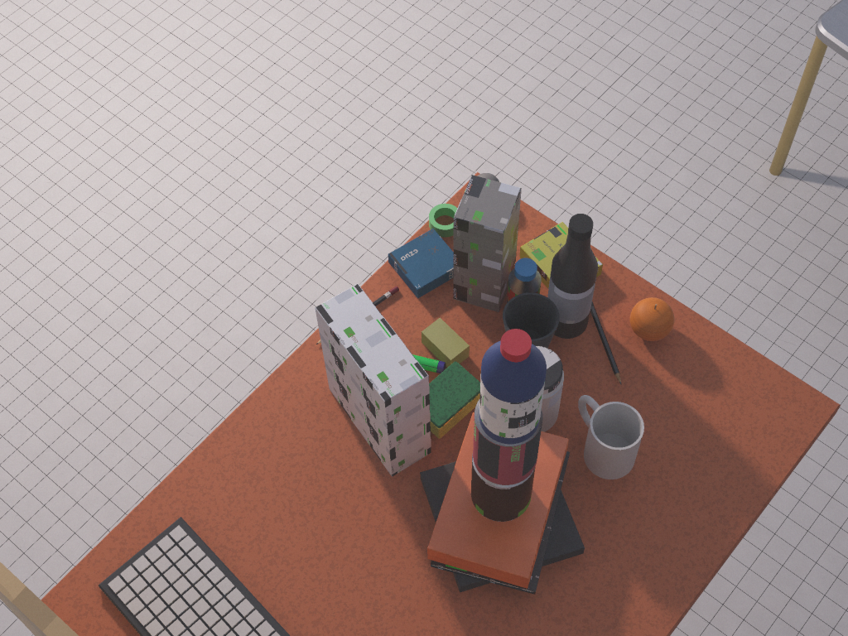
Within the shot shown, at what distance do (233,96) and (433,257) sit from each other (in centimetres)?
137.6

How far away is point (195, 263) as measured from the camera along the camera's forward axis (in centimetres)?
273.3

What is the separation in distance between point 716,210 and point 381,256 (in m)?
0.76

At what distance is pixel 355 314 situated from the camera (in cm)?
150.1

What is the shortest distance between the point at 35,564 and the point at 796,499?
57.96 inches

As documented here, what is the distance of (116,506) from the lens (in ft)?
7.99

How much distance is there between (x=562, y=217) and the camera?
9.120ft

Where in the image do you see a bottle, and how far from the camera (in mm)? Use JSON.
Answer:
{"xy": [512, 388], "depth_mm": 1226}

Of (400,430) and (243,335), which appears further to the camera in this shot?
(243,335)

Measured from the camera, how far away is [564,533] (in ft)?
5.09

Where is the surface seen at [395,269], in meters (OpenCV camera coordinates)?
(-0.041, -0.069, 1.781)

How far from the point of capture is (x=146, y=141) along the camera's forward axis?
2.92 meters

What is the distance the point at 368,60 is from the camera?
9.963 feet

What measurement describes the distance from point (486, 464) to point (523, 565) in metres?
0.17

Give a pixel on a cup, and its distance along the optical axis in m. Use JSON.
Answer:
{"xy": [532, 317], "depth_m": 1.705}

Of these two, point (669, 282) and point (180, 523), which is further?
point (669, 282)

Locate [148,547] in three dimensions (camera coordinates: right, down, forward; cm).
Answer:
(-34.5, 28.8, 155.9)

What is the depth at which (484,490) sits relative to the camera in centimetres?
144.6

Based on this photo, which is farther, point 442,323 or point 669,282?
point 669,282
